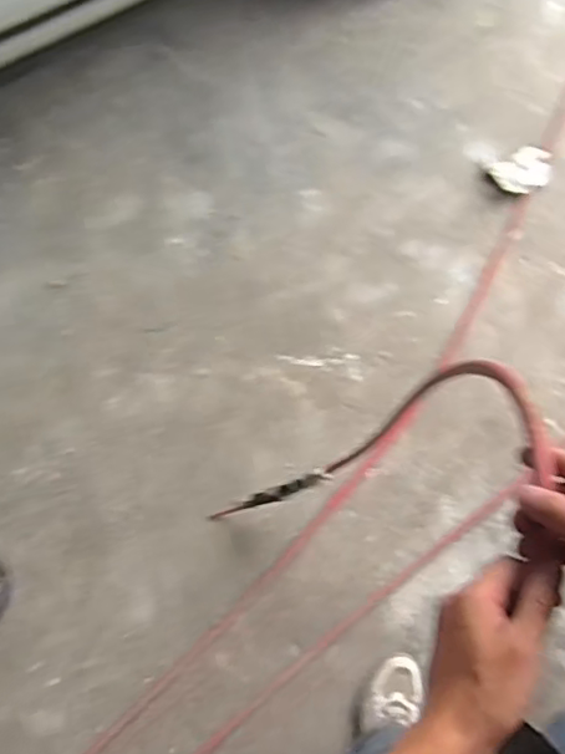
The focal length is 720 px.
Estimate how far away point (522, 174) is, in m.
1.634
